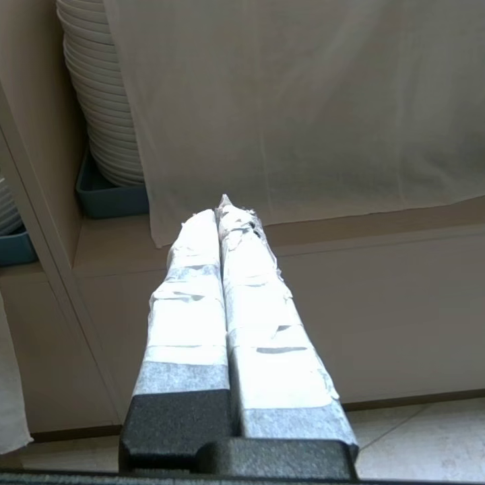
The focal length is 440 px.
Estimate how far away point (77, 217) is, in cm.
51.8
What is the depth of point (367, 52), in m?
0.427
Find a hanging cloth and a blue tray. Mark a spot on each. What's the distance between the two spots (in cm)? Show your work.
Hanging cloth: at (356, 102), depth ~ 45.2 cm
Blue tray: at (106, 195), depth ~ 51.6 cm
Difference across the image ~ 28.6 cm
Depth difference = 51.6 - 45.2 = 6.4 cm
Straight-line distance = sqrt(difference across the image**2 + depth difference**2) = sqrt(28.6**2 + 6.4**2) = 29.3 cm
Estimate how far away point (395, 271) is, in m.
0.494
